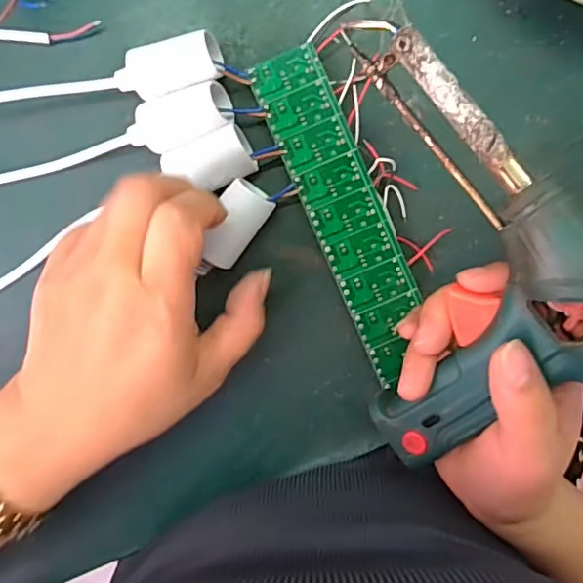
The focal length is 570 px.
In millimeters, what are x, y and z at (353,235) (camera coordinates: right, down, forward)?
(34, -30, 306)

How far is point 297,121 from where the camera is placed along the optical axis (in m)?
0.30

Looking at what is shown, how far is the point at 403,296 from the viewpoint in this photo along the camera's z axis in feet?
1.02

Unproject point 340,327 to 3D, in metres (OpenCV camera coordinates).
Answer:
(0.028, 0.020, 0.330)

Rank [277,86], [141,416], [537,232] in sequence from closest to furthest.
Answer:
[537,232] → [141,416] → [277,86]

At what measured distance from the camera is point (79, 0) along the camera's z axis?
30.3cm

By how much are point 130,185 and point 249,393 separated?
14.7cm

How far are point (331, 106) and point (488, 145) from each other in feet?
0.33

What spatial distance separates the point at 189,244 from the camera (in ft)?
0.79

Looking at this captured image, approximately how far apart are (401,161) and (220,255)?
111 mm

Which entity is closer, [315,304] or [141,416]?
[141,416]

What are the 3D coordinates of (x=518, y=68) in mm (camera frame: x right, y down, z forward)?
(126, -123, 295)

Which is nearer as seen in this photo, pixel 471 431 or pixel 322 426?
pixel 471 431

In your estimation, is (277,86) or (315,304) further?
(315,304)

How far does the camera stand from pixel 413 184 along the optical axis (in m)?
0.31

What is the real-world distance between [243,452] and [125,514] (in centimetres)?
7.8

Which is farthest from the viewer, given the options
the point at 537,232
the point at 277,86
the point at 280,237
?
the point at 280,237

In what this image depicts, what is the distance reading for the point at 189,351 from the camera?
0.845 ft

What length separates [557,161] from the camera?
304 millimetres

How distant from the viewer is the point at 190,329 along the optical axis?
0.841 ft

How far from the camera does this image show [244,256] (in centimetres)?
31.7

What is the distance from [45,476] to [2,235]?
0.462ft

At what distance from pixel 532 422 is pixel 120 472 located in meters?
0.23
